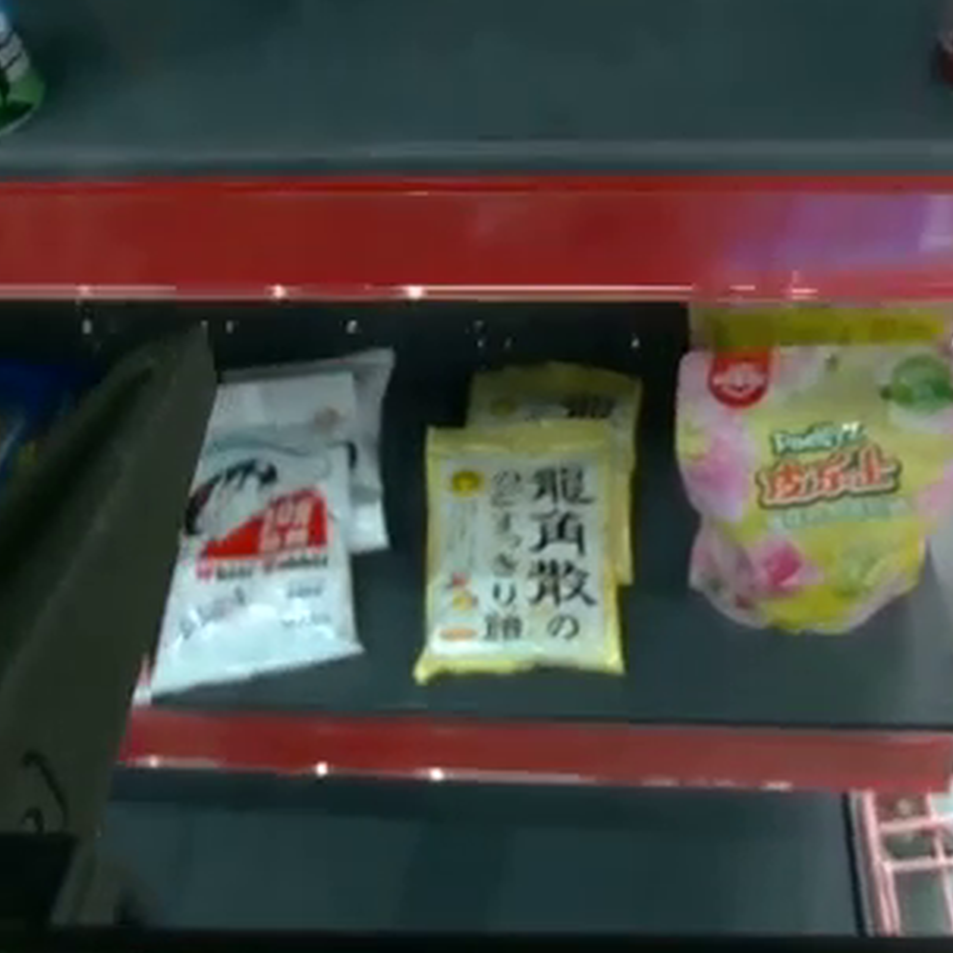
Q: Which side of the pink pouch is the yellow packet located at (529, 555) on, right or left?
A: left
Q: If the pink pouch were nudged slightly to the left from the camera's view, would the pink pouch and the yellow packet located at (529, 555) end up further apart or closer together?
A: closer together
